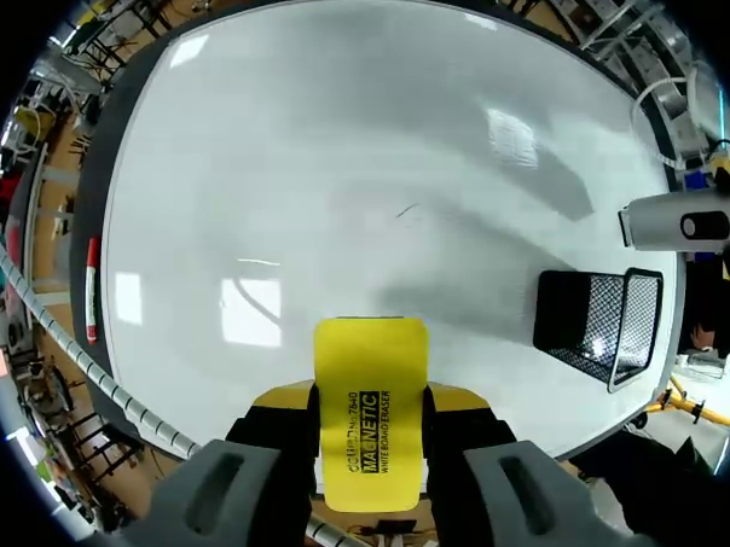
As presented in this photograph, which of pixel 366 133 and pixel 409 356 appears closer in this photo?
pixel 409 356

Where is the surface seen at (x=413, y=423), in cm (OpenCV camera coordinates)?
(2.0, 6.2, 9.0)

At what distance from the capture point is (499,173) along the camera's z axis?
0.602ft

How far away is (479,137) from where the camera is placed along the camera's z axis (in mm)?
183

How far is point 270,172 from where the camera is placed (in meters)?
0.18

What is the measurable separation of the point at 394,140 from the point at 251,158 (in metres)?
0.12

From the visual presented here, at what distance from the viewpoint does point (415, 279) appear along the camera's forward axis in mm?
185

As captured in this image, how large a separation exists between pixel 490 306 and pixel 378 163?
14.2cm

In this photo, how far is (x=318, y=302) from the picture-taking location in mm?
185

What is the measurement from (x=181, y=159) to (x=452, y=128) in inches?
9.93

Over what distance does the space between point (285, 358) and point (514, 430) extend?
0.23m

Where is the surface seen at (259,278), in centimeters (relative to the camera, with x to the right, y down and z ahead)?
(-8.1, 0.4, 18.5)

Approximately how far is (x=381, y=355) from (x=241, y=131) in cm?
21.5

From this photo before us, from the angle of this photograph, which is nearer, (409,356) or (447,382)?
(409,356)

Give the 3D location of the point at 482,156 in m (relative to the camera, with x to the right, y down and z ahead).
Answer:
(0.099, -0.100, 0.183)

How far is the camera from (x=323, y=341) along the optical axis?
0.10 m

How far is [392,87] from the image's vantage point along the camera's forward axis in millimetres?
181

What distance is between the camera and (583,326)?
17.1cm

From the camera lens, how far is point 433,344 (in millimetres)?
186

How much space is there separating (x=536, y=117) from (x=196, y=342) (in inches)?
15.54

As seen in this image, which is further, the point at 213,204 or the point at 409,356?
the point at 213,204
